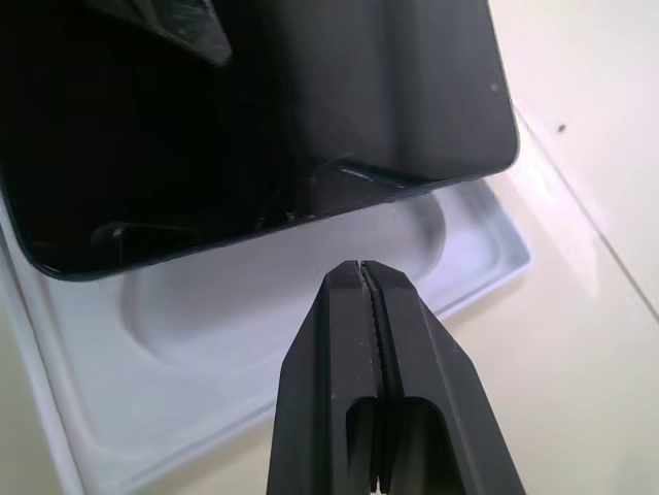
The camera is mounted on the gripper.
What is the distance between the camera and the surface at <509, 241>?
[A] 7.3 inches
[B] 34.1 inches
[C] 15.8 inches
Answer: [A]
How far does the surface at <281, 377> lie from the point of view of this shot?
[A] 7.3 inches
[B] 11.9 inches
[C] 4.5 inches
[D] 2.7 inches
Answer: [D]
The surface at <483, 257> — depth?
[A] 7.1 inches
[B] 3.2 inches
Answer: [A]
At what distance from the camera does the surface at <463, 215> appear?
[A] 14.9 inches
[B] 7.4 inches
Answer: [B]
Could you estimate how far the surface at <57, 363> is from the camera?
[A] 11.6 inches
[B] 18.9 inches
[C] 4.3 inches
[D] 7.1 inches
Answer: [C]
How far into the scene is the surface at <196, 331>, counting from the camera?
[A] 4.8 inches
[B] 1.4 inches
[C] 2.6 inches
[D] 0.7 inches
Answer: [A]
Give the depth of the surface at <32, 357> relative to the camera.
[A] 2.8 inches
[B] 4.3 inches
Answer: [B]
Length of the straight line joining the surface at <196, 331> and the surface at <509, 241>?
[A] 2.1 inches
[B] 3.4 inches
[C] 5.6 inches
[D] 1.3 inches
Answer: [C]
